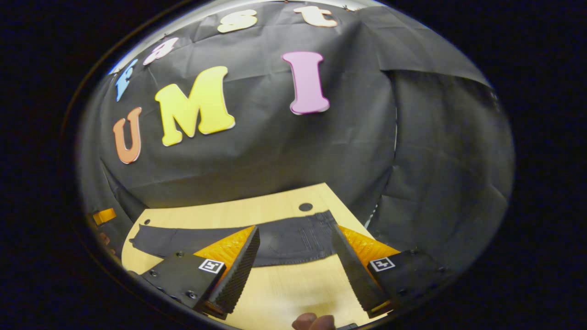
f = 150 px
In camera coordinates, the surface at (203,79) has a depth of 37.2 centimeters.
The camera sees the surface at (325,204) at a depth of 50.2 centimeters.
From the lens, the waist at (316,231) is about 38.7 centimeters away.
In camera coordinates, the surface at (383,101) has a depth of 51.6 centimeters.
